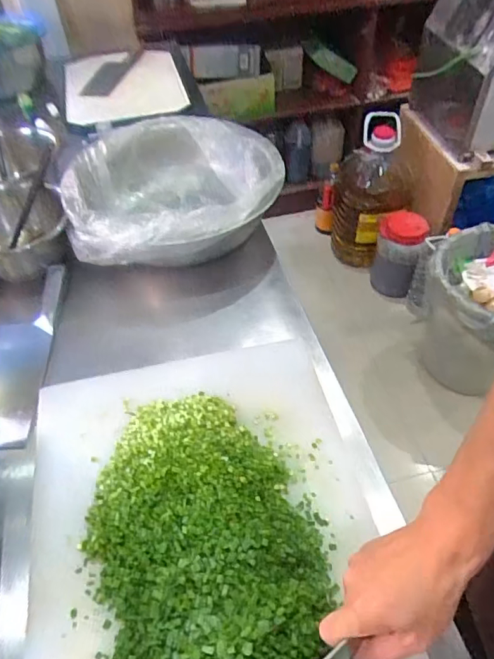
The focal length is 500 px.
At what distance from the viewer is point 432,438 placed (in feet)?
4.449

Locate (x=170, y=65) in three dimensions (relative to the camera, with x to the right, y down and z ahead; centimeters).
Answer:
(-17.7, -60.8, 115.2)

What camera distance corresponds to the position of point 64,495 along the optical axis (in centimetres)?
55.2

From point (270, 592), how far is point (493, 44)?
123.7 cm

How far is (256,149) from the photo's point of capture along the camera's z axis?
817 mm

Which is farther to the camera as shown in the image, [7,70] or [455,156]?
[455,156]

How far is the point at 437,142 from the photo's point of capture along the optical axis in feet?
4.557

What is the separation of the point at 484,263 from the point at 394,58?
80.5 cm

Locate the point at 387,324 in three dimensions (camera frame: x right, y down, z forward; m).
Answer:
(0.428, -0.015, 1.525)

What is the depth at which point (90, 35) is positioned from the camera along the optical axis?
125.8 cm

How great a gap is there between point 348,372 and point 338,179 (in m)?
0.666

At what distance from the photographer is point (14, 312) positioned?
808 millimetres

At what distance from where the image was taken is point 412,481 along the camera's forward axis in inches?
50.90

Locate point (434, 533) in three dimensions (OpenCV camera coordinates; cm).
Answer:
(14.2, 15.4, 37.9)

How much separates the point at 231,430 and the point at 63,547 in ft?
0.696

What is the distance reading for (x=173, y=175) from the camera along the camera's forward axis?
886 mm

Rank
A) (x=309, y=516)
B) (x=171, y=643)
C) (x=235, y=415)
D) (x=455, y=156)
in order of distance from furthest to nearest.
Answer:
1. (x=455, y=156)
2. (x=235, y=415)
3. (x=309, y=516)
4. (x=171, y=643)

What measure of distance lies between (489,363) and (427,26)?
2.855 feet

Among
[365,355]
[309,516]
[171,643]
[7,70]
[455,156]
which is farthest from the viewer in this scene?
[365,355]

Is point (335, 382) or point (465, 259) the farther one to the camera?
point (465, 259)

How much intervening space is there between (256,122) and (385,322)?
0.749 meters

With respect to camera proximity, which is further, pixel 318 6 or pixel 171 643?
pixel 318 6

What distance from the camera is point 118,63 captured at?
3.801 ft
